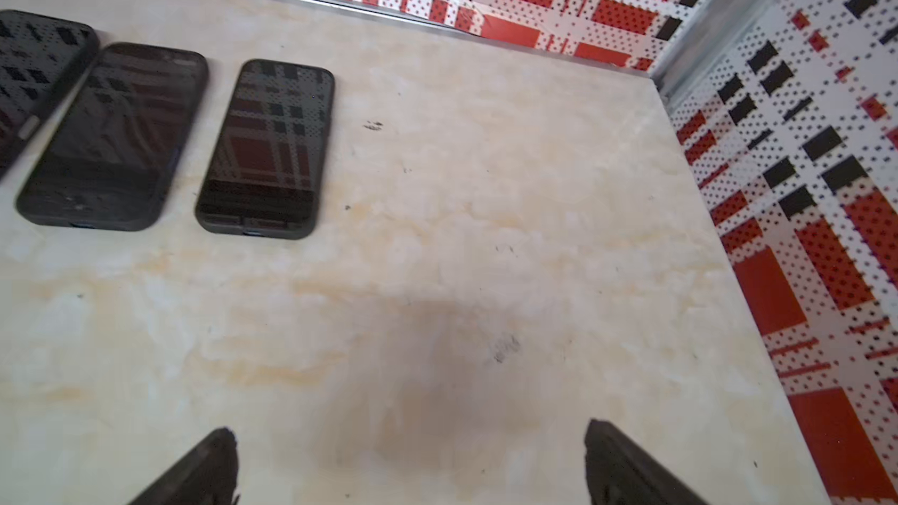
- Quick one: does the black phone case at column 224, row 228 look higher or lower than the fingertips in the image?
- The black phone case at column 224, row 228 is higher in the image.
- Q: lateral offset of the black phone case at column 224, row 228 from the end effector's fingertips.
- Should be 0.114 m left.
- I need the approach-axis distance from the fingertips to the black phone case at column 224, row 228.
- Close to 0.145 m.
